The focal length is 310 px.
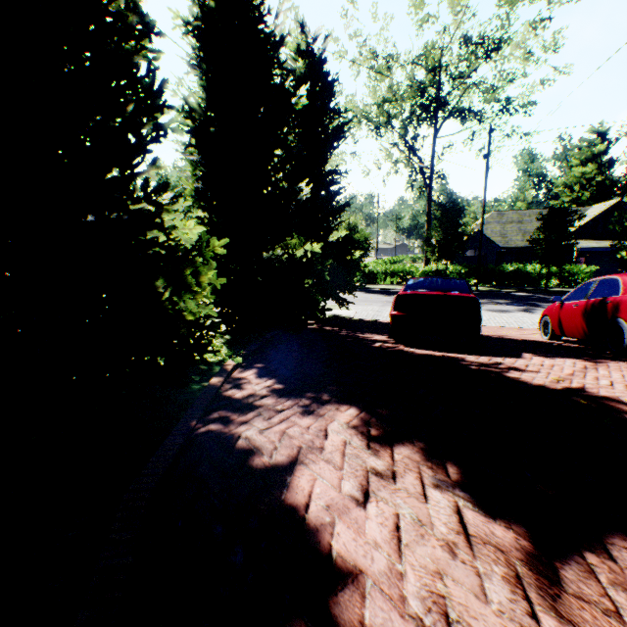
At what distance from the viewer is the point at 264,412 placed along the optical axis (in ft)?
11.3

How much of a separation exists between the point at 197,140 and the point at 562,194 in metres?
76.2

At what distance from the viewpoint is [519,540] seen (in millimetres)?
1831

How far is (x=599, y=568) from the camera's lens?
1661 mm

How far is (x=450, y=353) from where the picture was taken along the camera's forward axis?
240 inches

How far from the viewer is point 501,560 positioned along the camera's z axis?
1.71 meters

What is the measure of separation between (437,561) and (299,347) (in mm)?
5170

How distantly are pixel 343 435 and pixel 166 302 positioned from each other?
2431 mm

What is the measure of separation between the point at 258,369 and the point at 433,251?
23.9 m

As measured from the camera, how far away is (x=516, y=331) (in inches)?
452

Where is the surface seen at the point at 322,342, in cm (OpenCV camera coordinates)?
(22, 67, 727)

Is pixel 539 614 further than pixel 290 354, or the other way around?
pixel 290 354

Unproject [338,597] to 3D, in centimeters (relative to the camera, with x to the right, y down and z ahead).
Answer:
(12, 140, 155)

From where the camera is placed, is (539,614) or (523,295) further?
(523,295)

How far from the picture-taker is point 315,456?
2.62 m

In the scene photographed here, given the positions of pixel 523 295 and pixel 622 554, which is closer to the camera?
pixel 622 554

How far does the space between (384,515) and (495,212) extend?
149ft

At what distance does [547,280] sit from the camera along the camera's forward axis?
23.6 metres

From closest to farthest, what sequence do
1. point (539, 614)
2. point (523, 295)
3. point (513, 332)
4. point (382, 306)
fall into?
point (539, 614) < point (513, 332) < point (382, 306) < point (523, 295)

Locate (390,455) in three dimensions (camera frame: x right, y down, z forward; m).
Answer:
(0.64, 1.18, 2.62)

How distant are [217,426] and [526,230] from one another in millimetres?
42627

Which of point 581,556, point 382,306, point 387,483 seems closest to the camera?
point 581,556

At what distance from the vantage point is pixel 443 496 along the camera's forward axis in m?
2.17
